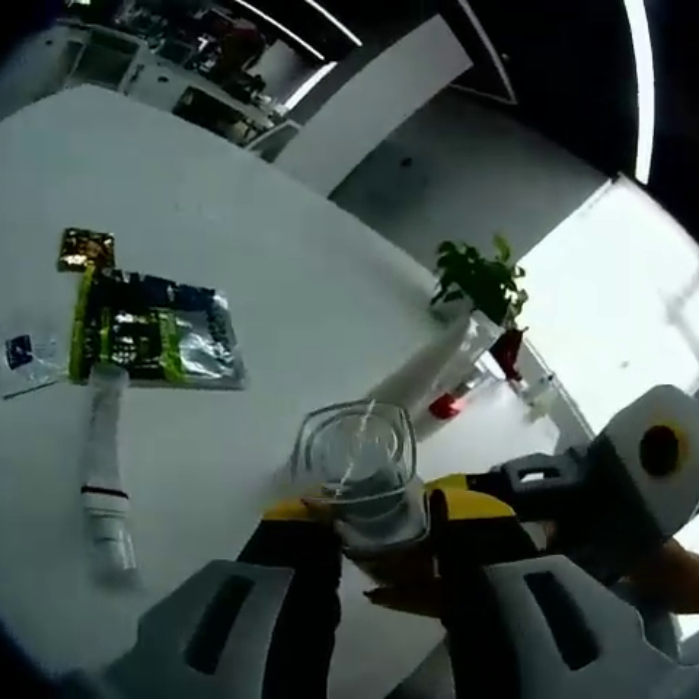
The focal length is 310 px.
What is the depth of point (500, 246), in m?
1.015
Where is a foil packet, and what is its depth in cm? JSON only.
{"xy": [160, 328], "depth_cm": 20.3}
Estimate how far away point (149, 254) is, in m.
0.238
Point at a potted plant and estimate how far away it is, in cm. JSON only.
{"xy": [478, 280], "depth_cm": 93.5}
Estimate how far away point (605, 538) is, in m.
0.102
